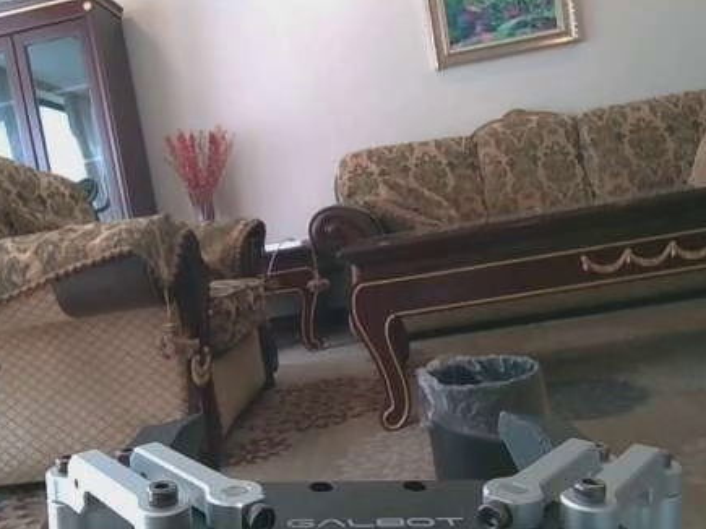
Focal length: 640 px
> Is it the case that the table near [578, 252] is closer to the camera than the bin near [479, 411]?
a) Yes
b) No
b
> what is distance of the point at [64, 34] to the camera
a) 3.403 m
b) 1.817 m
a
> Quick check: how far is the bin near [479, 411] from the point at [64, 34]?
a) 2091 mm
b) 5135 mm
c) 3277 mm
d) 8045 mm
c
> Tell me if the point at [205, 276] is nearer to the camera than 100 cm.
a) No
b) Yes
a
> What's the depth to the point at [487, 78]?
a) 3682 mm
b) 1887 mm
a
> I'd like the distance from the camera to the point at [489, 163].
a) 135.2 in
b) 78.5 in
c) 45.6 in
a
